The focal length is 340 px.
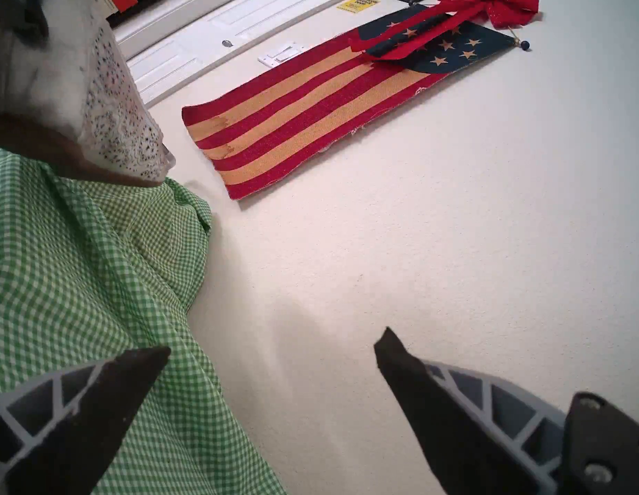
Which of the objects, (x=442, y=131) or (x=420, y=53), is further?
(x=420, y=53)

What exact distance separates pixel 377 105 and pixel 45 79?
63.1 centimetres

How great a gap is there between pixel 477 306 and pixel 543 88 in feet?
1.57

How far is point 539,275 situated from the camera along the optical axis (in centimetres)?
42.4

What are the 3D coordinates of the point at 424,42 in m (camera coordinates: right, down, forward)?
(0.233, -0.442, 0.716)

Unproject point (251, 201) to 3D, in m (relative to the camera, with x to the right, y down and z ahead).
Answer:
(-0.121, -0.086, 0.602)

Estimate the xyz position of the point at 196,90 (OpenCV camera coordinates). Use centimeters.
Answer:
(-33.1, -44.0, 88.5)

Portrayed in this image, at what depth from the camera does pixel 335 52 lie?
0.82 m

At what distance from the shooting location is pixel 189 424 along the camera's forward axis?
0.804 ft

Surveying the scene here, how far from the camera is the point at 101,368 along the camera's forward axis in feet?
0.25

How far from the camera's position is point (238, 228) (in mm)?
572

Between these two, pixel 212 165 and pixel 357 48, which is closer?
pixel 212 165

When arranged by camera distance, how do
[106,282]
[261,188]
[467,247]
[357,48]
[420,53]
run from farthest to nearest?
[357,48] → [420,53] → [261,188] → [467,247] → [106,282]

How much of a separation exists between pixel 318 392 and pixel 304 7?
56.36 inches

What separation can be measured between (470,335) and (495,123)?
388 mm

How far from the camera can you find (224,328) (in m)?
0.47

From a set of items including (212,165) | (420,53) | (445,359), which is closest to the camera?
(445,359)

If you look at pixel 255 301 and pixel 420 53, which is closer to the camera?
pixel 255 301

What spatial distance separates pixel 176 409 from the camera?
0.24 meters

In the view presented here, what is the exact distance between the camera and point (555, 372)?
357 mm

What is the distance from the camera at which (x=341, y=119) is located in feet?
2.19

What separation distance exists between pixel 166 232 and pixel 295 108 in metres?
0.43

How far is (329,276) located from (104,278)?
0.30m
